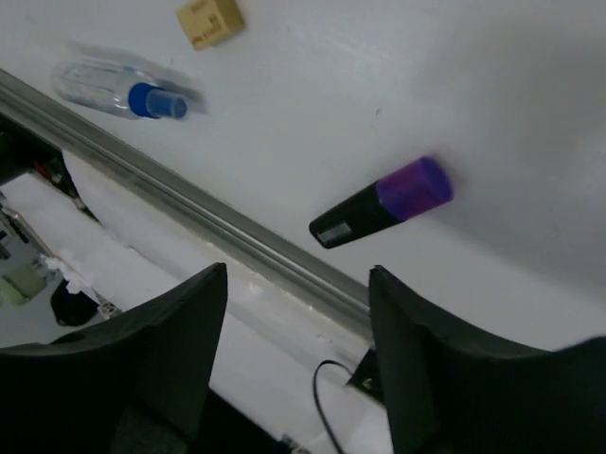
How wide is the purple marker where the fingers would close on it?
In reality, the purple marker is 1.0 inches wide.
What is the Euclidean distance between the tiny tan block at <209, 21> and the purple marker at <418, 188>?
As the crow flies, the tiny tan block at <209, 21> to the purple marker at <418, 188> is 5.4 inches.
